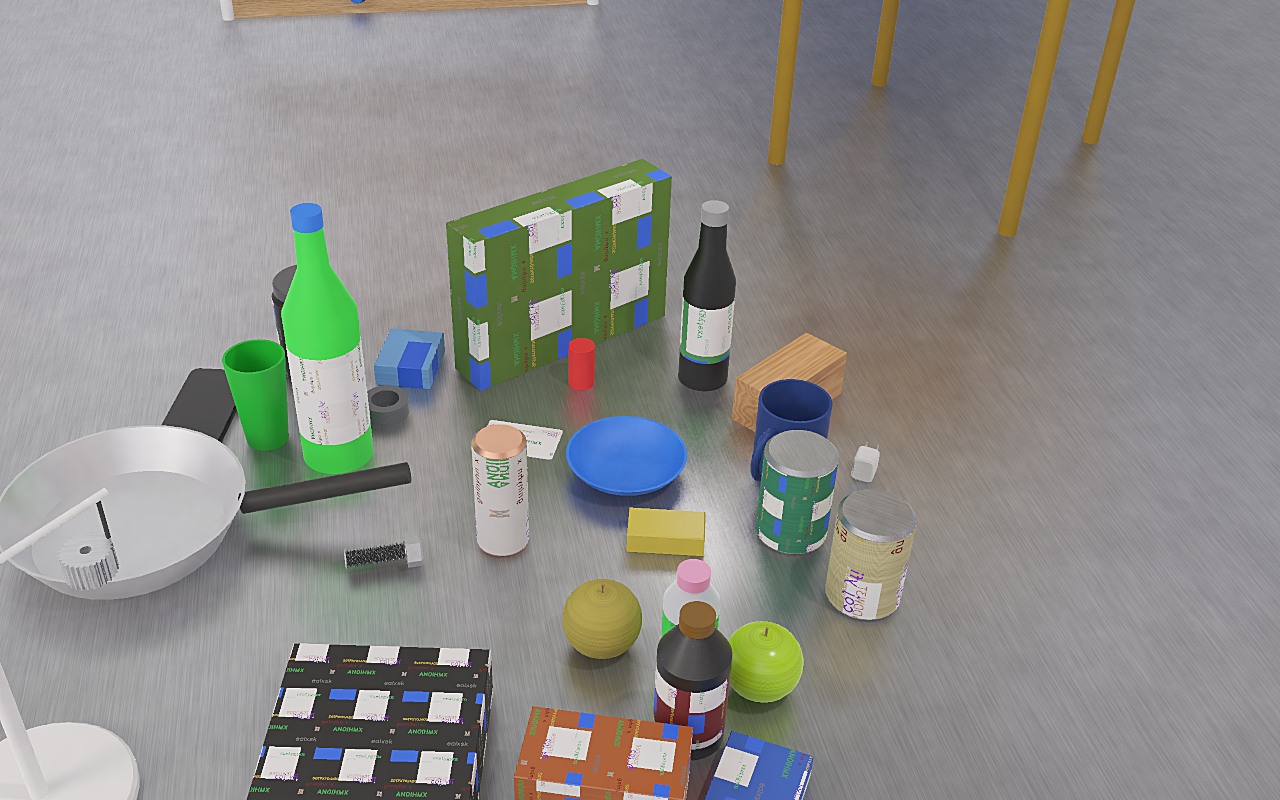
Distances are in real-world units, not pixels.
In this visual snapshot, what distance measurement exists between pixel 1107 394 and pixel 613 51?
3.935ft

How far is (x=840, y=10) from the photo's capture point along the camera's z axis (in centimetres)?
260.9

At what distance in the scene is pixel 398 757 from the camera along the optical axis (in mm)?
1056

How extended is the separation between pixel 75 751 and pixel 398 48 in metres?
1.583

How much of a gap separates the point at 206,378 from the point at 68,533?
0.275 meters

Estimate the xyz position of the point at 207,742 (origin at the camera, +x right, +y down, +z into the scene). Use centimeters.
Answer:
(-37.3, 29.5, 113.1)

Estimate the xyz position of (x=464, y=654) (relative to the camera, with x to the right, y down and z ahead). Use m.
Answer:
(-0.153, 0.222, 1.146)

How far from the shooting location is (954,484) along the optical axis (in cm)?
144.1

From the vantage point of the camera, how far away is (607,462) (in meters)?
1.447

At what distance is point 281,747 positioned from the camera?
3.479 ft

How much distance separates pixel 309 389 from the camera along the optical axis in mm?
1357

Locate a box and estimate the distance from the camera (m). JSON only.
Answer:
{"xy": [409, 358], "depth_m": 1.550}

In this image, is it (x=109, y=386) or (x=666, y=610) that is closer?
(x=666, y=610)

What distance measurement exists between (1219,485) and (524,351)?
801mm

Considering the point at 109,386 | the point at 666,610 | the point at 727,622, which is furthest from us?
the point at 109,386

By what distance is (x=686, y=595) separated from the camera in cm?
115.5

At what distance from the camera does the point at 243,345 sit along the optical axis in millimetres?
1423

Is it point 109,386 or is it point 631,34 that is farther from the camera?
point 631,34
